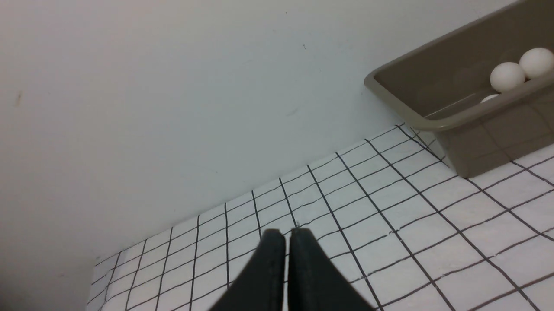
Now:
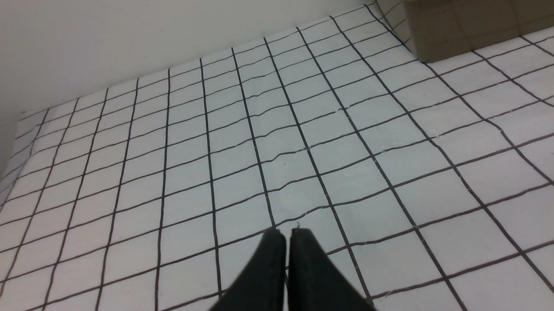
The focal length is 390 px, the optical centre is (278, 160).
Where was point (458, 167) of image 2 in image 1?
[523, 289]
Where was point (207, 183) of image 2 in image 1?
out of view
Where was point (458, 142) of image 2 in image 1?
[517, 261]
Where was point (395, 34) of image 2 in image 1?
[431, 151]
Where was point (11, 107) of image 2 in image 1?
[88, 254]
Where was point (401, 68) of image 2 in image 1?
[444, 185]
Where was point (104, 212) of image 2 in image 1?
out of view
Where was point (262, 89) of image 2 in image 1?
[313, 216]
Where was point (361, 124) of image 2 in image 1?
[415, 246]
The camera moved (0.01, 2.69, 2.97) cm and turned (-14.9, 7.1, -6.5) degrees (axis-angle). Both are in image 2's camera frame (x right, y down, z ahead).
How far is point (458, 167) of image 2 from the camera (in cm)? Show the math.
In image 1: (523, 289)
Lens distortion: small
Without the rotation = (523, 289) rotated by (14.9, -7.1, 6.5) degrees = (441, 200)
Shift in y = 200 - 167 = 33 px
Pixels from centre = 200 - 160 = 40 px
Depth = (focal length * move down - pixels from centre * move ahead) / shift = (390 * 2.69 - 40 * 2.97) / 33 = (1049.1 - 118.8) / 33 = 930.3 / 33 = 28.2 cm
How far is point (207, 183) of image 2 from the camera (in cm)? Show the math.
In image 1: out of view, so can't triangulate
Estimated depth: about 35.3 cm
